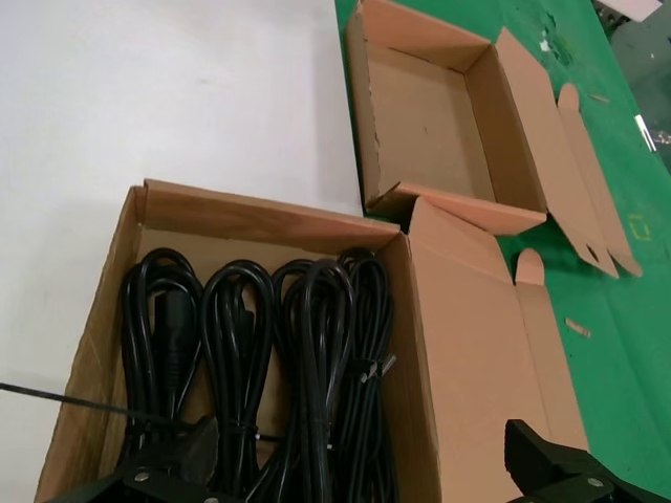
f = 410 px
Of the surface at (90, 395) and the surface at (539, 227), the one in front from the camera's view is the surface at (90, 395).
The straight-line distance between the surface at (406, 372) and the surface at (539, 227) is 0.293 metres.
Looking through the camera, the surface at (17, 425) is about 0.213 metres away.
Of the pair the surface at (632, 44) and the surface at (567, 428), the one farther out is the surface at (632, 44).
